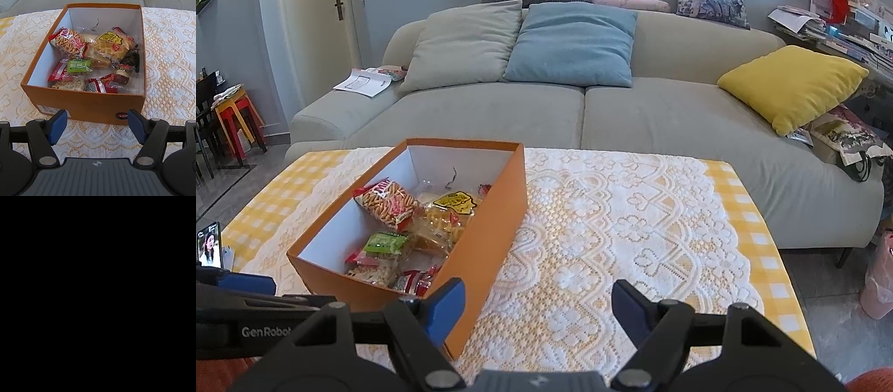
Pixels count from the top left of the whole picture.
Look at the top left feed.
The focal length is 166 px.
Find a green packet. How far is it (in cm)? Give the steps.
Position in the image: (78, 65)
Edges: (67, 66), (90, 66)
Size in the image = 90 - 67 = 23 px
Physical size ≈ 5.0 cm
Distance from the camera = focal length · physical size / size in the image = 166 · 5.0 / 23 = 36.1 cm
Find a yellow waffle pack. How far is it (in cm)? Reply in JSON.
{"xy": [114, 44], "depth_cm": 38.3}
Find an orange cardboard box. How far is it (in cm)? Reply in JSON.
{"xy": [86, 104], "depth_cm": 27.5}
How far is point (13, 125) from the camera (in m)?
0.338
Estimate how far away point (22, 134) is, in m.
0.087
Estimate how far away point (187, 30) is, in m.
0.510
